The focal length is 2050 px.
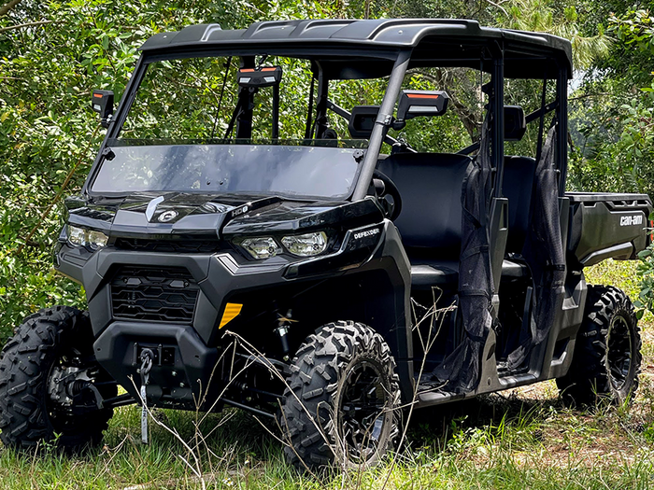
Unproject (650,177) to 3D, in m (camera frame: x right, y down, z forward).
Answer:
(5.58, -1.16, 35.34)

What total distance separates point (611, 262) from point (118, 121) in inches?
795

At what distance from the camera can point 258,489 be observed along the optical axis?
8.46 meters

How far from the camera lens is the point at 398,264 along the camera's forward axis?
921cm

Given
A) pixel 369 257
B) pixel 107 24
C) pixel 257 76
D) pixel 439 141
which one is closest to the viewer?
pixel 369 257

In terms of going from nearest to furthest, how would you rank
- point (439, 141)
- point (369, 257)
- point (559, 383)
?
point (369, 257)
point (559, 383)
point (439, 141)

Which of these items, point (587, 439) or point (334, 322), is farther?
point (587, 439)

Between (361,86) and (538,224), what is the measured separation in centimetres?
988

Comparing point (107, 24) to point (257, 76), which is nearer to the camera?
point (257, 76)

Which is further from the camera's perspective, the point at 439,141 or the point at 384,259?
the point at 439,141

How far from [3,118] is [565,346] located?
5.07 metres

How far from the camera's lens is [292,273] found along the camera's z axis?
27.5 feet

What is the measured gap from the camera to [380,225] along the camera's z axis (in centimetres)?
899

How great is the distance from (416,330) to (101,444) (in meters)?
1.82

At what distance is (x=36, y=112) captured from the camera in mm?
16982

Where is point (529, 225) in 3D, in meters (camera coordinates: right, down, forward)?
(1.17, -0.11, 11.82)

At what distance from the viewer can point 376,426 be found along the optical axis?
30.5 ft

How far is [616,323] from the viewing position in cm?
1325

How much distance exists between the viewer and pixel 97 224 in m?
9.08

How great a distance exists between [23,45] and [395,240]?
393 inches

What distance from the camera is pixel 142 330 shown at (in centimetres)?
869

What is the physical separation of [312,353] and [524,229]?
381 centimetres

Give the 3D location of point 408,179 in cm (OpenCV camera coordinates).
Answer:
(48, -38, 1200)
